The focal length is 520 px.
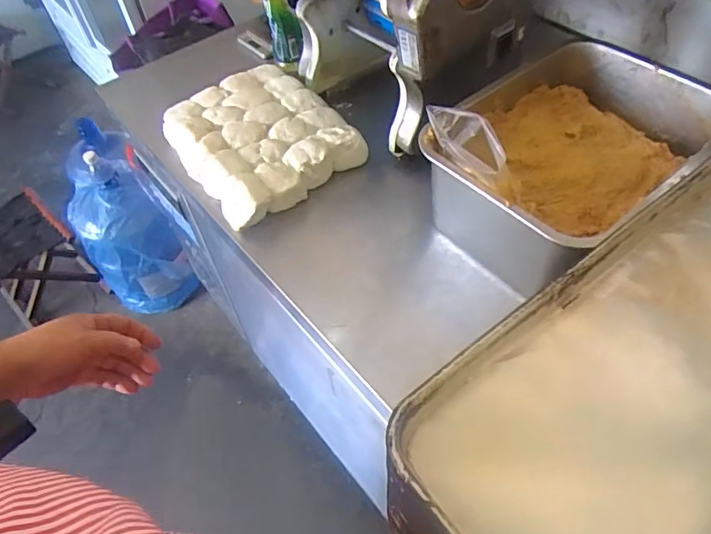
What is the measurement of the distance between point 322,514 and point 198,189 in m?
0.899

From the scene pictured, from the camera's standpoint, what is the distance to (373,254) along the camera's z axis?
2.429 ft

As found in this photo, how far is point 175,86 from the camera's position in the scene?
1.164 meters

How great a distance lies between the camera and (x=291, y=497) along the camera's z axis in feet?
4.413

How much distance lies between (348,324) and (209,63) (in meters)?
0.719

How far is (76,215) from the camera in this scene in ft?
4.584

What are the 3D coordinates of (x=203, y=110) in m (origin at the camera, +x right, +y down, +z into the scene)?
(-0.245, -0.254, 0.845)

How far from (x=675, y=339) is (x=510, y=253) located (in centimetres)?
30.2

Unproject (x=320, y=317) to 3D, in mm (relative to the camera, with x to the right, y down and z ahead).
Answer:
(-46, 65, 674)

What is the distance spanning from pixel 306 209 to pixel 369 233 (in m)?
0.109

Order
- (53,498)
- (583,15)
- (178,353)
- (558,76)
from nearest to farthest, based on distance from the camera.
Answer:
(53,498)
(558,76)
(583,15)
(178,353)

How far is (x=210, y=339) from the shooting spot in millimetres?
1593

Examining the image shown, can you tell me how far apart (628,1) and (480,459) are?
965 millimetres

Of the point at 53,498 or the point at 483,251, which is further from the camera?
the point at 483,251

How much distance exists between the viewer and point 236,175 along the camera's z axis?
74.8cm

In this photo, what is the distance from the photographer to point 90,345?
0.475m

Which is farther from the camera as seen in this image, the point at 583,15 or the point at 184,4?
the point at 184,4

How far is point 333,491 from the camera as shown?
1311 millimetres

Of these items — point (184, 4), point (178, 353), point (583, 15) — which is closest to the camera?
point (583, 15)

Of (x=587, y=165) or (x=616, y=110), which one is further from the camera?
(x=616, y=110)

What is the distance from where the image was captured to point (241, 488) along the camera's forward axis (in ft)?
4.556

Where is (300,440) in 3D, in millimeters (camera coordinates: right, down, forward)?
(-143, 456, 1374)

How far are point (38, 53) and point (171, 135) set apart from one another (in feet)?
6.315
